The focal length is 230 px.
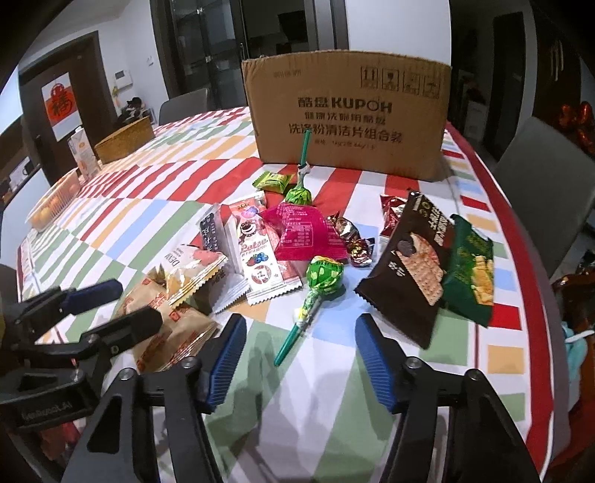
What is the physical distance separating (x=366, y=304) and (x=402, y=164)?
0.18 metres

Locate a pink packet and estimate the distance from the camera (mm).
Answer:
(301, 232), 154 mm

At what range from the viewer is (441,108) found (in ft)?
0.54

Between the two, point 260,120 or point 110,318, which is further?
point 260,120

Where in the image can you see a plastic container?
(56,201)

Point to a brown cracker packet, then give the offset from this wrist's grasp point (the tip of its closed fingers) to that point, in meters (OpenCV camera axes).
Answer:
(413, 260), offset (0.071, -0.034, 0.005)

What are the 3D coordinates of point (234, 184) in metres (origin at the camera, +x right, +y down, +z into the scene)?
(-0.084, -0.090, 0.270)

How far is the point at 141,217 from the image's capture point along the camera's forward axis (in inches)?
9.97

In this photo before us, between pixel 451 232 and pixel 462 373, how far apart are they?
11.2cm

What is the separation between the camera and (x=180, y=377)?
6.4cm

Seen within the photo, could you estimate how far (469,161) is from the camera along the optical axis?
11.15 inches

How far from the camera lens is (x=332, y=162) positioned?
10.55 inches

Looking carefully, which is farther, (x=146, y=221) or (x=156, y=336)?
(x=146, y=221)

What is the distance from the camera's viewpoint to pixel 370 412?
0.10 meters

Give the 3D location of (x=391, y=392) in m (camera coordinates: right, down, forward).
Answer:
(0.032, 0.047, 0.065)

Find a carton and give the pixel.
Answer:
(84, 152)

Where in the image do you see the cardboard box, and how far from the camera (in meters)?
[350,112], 0.206 meters

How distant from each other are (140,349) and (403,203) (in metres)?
0.23

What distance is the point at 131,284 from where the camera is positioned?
0.18m

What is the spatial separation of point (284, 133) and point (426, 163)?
0.571 feet

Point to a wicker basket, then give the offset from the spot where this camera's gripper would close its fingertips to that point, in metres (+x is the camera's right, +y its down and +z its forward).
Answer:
[125,139], offset (-0.573, -0.415, 0.380)

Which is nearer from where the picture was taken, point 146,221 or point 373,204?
point 373,204

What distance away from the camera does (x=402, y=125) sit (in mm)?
197
